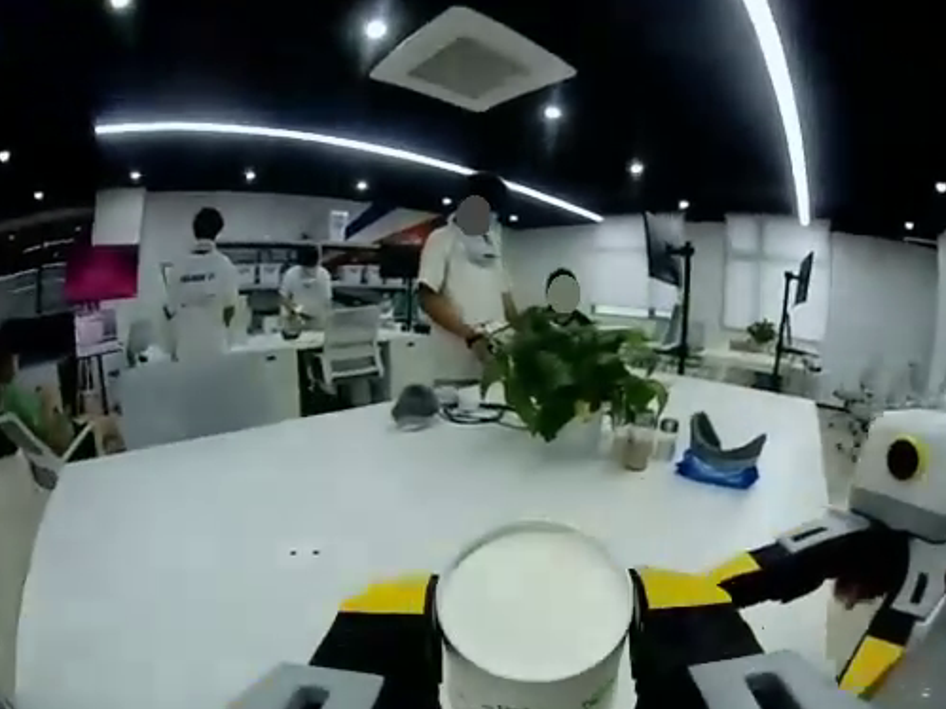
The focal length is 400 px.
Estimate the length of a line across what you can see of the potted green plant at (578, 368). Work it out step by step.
Real size ≈ 23.8 cm
Edges: (562, 433), (591, 323)
Size in the image = √((591 - 562)² + (433 - 323)²) = 114 px
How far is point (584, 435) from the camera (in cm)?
85.7
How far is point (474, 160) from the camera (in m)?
4.319
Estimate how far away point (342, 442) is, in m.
0.856
